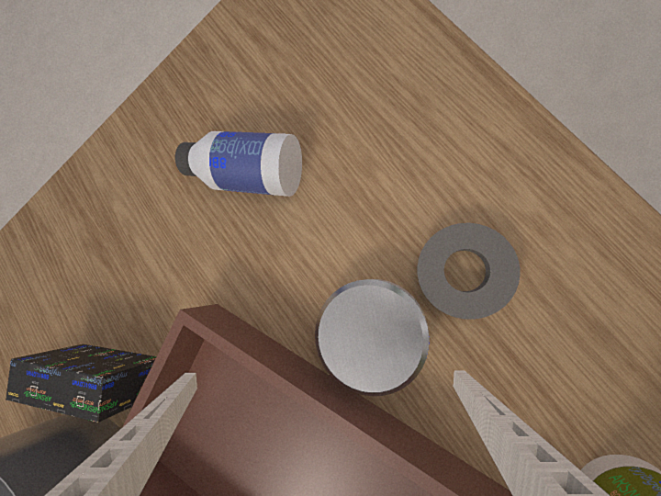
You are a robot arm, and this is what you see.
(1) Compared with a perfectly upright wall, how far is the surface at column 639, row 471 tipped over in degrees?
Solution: 0
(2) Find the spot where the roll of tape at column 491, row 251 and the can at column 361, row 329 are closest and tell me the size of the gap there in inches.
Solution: 0.3
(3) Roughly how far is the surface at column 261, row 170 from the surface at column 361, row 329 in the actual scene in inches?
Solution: 5.7
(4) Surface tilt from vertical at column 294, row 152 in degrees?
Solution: 0
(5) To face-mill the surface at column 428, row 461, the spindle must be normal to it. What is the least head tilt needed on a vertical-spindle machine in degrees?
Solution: 90
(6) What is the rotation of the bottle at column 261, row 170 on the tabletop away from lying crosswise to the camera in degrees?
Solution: 8
